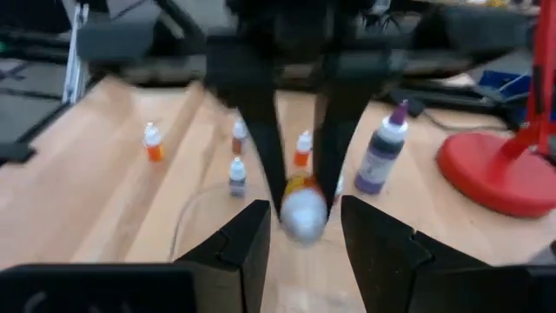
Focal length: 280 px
Before approaching the white cap near x=302, y=213, the arm must first move 0.1 centimetres left and 0.6 centimetres down.
